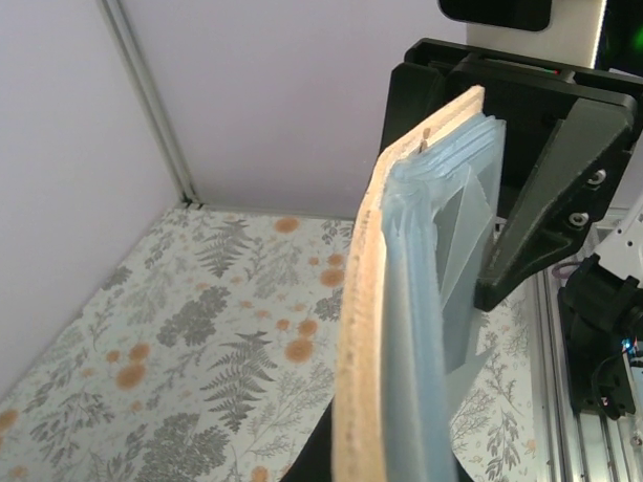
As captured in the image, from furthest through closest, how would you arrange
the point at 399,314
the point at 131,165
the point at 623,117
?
the point at 131,165 > the point at 623,117 > the point at 399,314

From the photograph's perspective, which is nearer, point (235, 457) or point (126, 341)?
point (235, 457)

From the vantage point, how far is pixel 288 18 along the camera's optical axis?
2.351 feet

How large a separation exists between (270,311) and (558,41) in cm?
60.7

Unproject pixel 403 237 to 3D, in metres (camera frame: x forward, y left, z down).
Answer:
(0.066, -0.012, -0.001)

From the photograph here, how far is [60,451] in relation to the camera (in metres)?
0.596

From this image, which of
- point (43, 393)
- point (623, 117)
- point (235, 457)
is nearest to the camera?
point (623, 117)

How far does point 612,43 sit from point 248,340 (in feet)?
1.907

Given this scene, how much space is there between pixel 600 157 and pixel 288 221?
0.754 metres

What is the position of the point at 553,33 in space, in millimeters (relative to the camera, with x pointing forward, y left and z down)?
(160, -86, -77)

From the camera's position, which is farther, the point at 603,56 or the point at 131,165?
the point at 131,165

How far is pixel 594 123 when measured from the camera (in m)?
0.144

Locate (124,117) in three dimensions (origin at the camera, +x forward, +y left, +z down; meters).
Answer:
(0.842, 0.346, -0.218)

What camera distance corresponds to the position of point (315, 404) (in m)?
0.584

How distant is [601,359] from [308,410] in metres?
0.377

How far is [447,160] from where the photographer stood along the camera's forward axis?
0.094m

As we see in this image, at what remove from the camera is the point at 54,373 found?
2.267 ft

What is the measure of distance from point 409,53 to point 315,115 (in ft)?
2.108

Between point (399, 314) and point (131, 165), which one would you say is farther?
point (131, 165)

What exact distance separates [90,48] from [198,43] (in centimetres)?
16.4

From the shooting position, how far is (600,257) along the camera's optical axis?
479mm

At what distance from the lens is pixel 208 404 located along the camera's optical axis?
611 millimetres

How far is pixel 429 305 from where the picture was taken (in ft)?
0.205
